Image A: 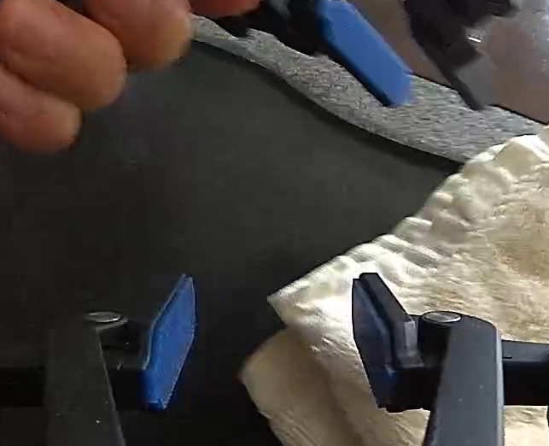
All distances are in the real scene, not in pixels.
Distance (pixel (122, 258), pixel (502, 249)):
14.1 centimeters.
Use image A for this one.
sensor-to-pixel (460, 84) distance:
19.7 centimeters.
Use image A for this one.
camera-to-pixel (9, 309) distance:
22.9 centimeters.
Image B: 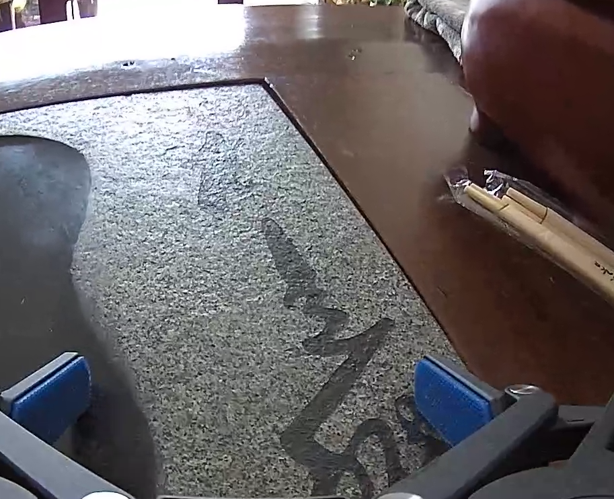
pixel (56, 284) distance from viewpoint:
16.7 centimeters.
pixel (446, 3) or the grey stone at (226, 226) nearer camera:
The grey stone at (226, 226).
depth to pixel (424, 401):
13.2 centimeters.
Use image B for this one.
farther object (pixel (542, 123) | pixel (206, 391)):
Pixel (542, 123).
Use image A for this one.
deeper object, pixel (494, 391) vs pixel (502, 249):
Pixel (502, 249).
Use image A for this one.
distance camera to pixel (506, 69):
30.9 centimeters.
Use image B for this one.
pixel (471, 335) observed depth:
17.0 centimeters.
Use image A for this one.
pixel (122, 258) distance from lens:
24.4 centimeters.
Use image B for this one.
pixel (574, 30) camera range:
18.3 centimeters.
